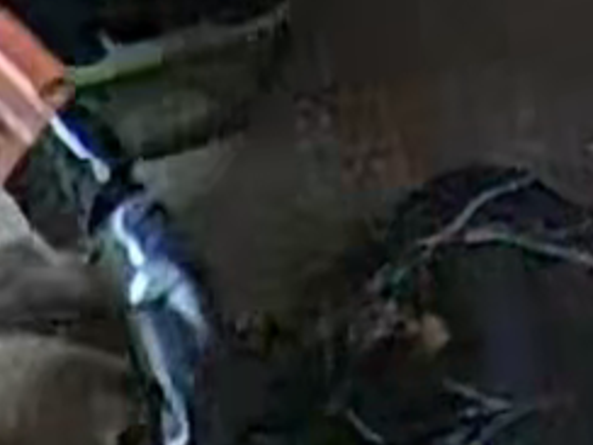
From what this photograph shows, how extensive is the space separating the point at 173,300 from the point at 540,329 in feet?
2.812

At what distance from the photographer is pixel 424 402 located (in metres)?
1.157

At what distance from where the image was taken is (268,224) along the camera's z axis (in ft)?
5.127

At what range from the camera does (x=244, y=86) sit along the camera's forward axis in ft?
4.880

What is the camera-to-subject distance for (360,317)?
116.3 cm

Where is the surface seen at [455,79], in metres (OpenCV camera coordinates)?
(0.133, -0.120, 1.628)

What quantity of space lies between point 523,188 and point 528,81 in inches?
13.76

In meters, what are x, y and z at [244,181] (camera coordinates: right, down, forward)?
(-0.041, -0.032, 1.523)

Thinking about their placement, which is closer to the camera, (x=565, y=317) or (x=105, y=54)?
(x=565, y=317)

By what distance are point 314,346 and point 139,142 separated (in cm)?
34.6

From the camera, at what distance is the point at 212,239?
1.531 metres

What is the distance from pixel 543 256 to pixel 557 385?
0.104 m

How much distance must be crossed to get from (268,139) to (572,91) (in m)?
0.277

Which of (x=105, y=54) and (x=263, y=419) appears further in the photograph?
(x=105, y=54)

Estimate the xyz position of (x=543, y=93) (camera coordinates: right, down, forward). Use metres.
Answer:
(0.206, -0.107, 1.624)

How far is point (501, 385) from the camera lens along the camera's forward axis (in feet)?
3.884

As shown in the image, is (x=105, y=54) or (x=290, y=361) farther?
(x=105, y=54)

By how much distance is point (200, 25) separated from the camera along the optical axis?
1.453 meters

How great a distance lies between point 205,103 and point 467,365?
375 millimetres

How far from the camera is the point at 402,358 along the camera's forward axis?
1.167 m

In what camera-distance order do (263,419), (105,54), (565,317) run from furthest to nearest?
(105,54) > (565,317) > (263,419)

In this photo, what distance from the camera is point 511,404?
1.177 meters

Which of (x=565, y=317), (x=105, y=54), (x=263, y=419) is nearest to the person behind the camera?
(x=263, y=419)
